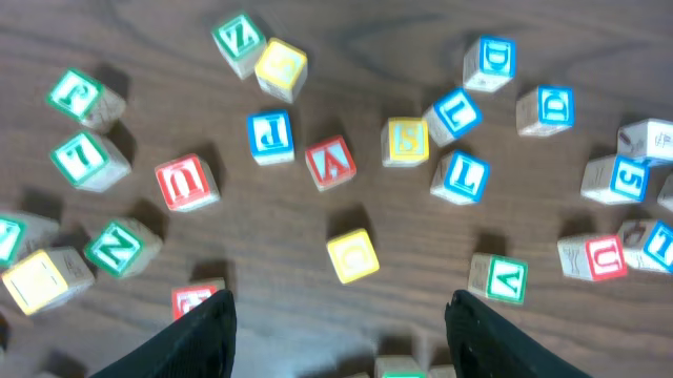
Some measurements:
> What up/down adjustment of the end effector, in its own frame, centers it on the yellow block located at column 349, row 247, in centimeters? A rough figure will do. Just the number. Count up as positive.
-7
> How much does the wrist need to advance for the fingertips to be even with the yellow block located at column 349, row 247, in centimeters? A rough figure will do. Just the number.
13
